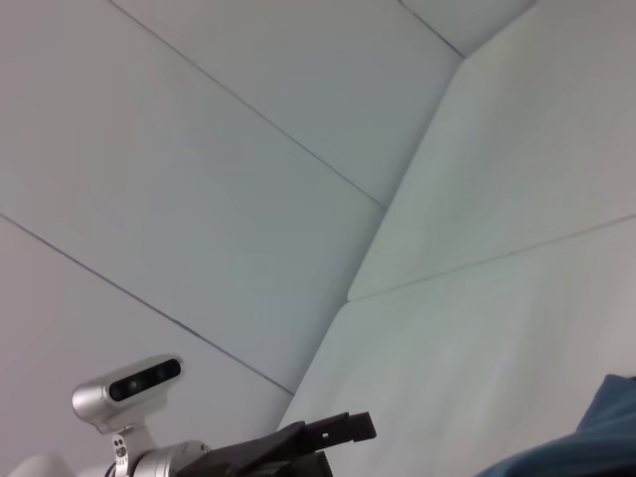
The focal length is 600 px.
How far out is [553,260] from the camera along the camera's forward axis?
59.1 cm

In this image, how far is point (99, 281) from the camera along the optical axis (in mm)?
911

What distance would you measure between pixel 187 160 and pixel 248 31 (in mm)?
263

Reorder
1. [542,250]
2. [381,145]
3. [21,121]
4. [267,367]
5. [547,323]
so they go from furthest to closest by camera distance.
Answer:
[381,145] > [267,367] > [21,121] > [542,250] > [547,323]

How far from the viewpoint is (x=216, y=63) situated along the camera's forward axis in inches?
40.45

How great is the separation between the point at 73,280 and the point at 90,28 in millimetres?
393

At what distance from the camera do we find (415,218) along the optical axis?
3.185 ft

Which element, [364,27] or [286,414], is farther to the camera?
[364,27]

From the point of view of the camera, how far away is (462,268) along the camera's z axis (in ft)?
2.43

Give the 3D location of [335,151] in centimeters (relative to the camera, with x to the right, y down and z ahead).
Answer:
(2.2, -16.7, 111.4)

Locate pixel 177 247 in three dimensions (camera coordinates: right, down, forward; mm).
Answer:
(-235, 10, 968)

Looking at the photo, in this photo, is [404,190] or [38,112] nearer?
[38,112]

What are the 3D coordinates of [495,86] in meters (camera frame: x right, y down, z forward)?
(0.286, -0.258, 1.009)

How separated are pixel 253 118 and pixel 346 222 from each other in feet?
0.81

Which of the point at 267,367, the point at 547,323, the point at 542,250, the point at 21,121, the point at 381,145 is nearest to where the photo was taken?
the point at 547,323

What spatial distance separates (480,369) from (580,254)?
0.14 metres

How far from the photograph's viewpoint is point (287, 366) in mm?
1021

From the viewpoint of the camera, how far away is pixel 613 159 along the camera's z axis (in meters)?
0.60

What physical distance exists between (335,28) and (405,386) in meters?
0.73

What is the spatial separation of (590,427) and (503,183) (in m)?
0.42

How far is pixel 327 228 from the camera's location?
1086mm

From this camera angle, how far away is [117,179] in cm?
94.0

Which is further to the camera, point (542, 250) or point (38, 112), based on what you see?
point (38, 112)
